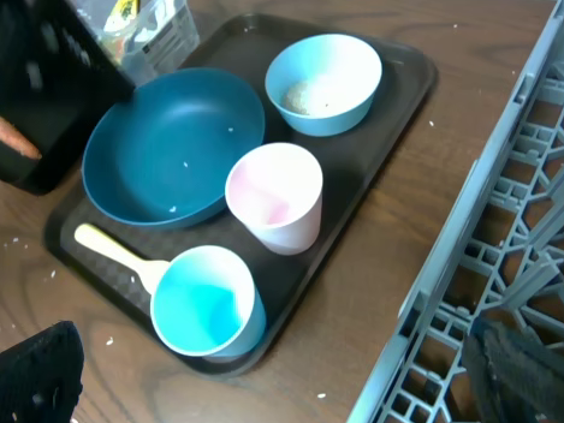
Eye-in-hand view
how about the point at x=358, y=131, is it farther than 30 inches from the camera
nope
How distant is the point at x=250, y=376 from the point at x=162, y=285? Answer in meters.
~0.111 meters
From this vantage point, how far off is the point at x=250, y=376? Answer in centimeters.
~32.0 centimeters
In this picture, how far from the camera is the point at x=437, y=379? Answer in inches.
~11.0 inches
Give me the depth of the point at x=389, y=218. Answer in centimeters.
~36.5 centimeters
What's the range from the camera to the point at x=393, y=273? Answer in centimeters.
~34.0 centimeters
